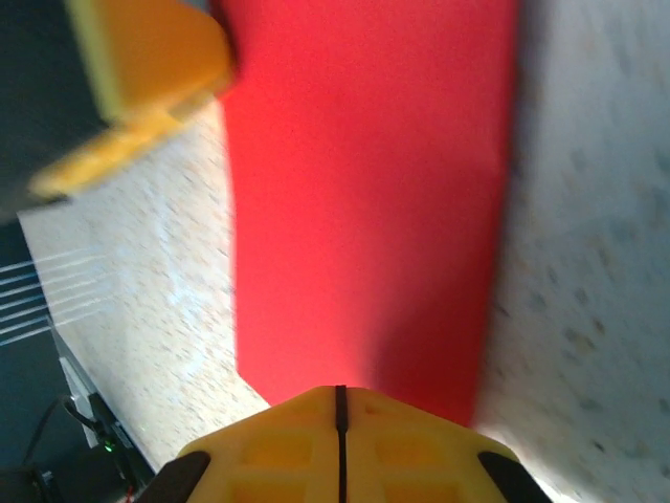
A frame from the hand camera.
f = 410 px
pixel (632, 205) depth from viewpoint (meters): 0.060
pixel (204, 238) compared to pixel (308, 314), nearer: pixel (308, 314)
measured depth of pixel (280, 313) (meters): 0.125
